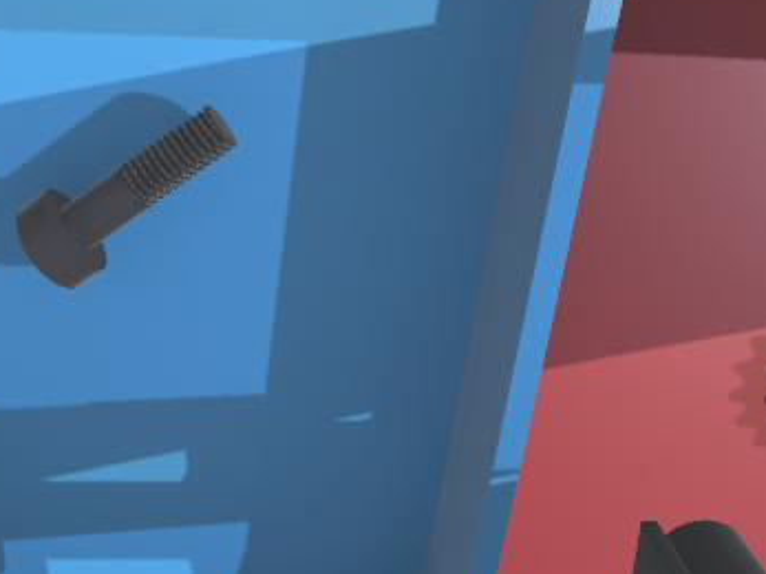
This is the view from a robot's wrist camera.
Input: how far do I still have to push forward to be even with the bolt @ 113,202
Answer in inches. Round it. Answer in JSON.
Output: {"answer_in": 1}
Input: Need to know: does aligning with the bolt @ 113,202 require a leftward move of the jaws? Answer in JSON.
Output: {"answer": true}
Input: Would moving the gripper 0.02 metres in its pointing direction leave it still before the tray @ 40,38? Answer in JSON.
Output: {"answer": true}
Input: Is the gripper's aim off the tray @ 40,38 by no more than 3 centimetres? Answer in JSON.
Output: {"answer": false}
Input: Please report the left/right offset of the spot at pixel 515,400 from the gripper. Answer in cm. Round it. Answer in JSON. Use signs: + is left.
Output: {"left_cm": -4}
